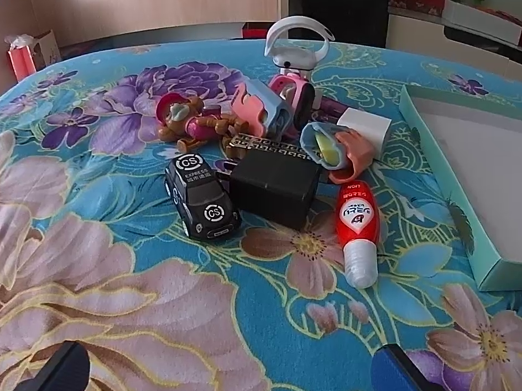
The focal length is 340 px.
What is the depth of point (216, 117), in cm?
27.1
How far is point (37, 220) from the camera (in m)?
0.235
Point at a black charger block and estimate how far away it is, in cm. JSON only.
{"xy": [275, 185], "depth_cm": 20.2}
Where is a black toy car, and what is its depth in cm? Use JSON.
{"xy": [208, 212], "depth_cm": 20.1}
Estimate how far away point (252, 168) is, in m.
0.215
